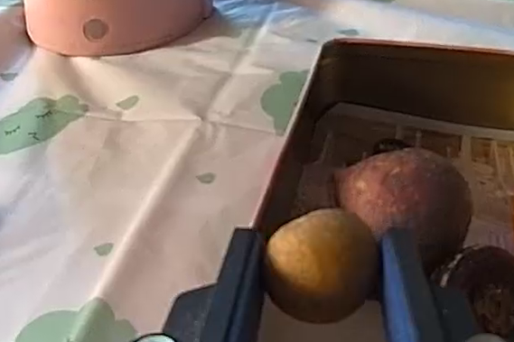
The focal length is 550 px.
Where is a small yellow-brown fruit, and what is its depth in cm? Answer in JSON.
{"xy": [321, 263], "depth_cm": 10.7}
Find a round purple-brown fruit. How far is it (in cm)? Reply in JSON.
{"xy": [409, 193], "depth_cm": 16.5}
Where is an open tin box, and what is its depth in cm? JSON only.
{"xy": [475, 66], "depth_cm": 24.9}
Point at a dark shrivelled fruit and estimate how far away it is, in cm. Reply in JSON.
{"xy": [494, 296], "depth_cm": 15.1}
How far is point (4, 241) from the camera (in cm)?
19.9
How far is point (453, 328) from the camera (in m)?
0.09
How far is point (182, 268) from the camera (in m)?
0.19
